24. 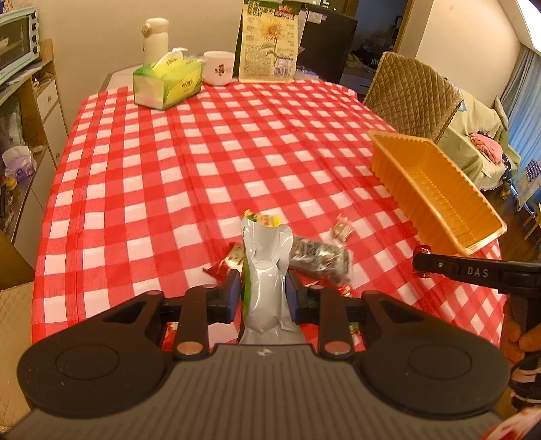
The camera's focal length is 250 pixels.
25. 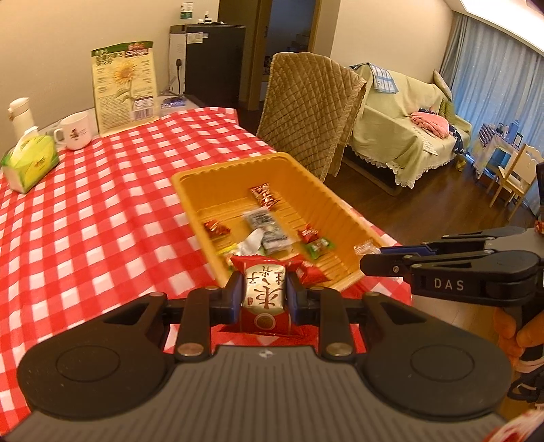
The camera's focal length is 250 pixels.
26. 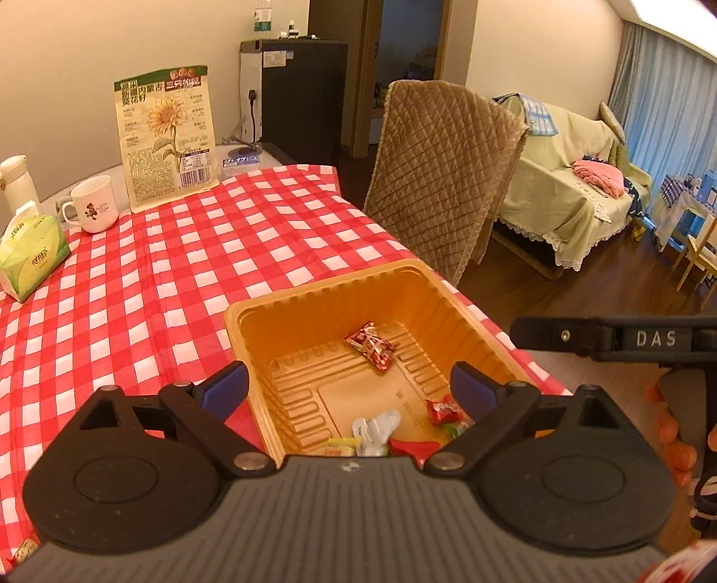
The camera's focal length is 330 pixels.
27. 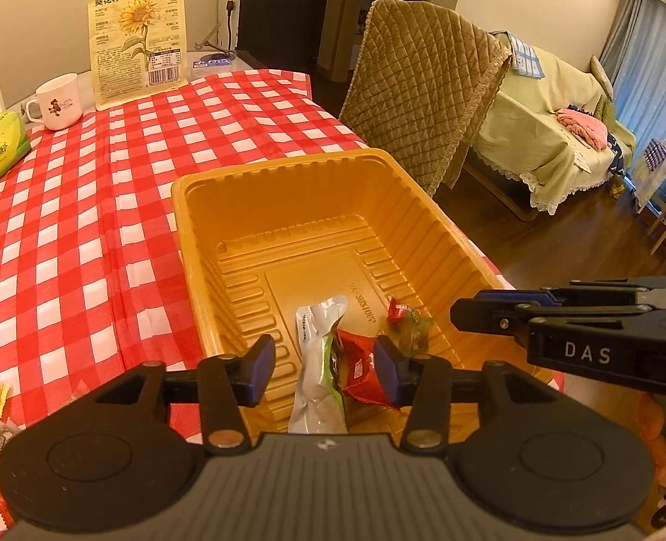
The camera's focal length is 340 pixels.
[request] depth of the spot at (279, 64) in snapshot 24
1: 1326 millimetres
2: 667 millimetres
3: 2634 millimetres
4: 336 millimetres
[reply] 2
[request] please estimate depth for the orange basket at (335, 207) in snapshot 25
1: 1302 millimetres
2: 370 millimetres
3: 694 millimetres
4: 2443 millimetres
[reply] 2
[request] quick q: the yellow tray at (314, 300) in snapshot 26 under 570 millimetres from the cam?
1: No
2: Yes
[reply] 2
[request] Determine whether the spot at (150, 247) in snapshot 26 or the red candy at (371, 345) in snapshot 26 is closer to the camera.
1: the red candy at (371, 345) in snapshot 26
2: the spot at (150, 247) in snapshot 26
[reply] 1
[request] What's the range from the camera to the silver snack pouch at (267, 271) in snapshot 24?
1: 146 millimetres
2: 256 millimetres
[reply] 1
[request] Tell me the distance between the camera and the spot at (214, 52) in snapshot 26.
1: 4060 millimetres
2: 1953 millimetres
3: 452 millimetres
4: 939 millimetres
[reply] 4
